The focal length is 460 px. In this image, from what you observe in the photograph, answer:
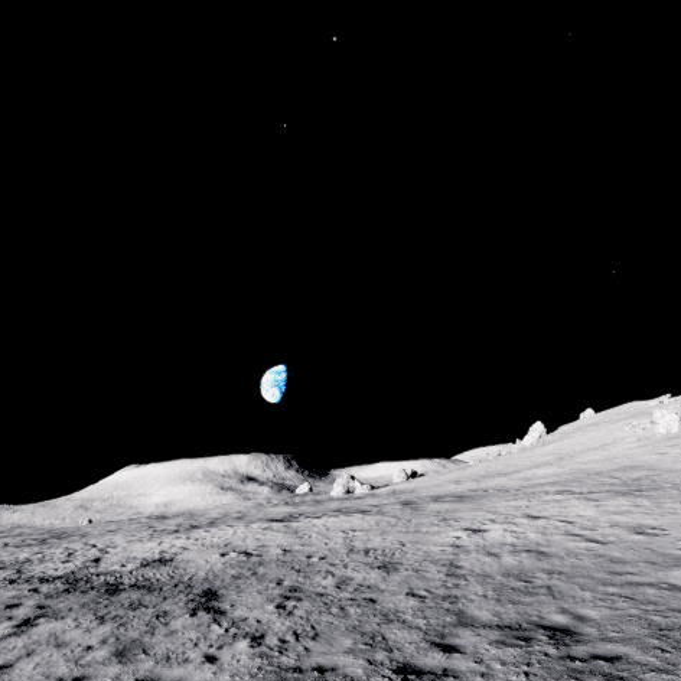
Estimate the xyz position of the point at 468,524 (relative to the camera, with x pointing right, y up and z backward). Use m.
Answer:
(5.84, -8.44, -19.94)

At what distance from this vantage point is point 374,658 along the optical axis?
23.0ft

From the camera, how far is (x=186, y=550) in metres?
24.2

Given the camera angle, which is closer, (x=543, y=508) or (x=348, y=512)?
(x=543, y=508)

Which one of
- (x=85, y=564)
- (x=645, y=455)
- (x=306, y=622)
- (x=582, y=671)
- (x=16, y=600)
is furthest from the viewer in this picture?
(x=645, y=455)

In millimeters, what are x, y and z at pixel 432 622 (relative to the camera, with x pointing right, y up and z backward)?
(1782, -5455, -8404)

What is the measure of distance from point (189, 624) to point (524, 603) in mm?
7310

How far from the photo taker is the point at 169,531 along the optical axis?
38622mm

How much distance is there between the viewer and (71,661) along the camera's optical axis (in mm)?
8652

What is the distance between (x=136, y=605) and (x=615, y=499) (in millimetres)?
19872

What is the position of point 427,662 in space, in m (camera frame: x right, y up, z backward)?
(1.34, -4.90, -6.58)

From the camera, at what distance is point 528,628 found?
7468mm

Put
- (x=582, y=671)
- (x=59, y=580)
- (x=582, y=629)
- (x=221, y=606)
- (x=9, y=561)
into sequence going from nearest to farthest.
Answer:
(x=582, y=671)
(x=582, y=629)
(x=221, y=606)
(x=59, y=580)
(x=9, y=561)

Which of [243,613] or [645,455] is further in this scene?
[645,455]

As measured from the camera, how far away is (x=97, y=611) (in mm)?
12684

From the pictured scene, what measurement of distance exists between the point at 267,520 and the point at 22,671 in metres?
30.6

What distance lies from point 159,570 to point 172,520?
43432 mm

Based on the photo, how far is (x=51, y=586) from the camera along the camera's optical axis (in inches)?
701

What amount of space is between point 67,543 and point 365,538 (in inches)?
1262

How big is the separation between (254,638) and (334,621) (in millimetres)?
1599

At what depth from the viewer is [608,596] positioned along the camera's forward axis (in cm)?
859

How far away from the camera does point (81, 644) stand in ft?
31.8

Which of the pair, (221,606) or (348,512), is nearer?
(221,606)
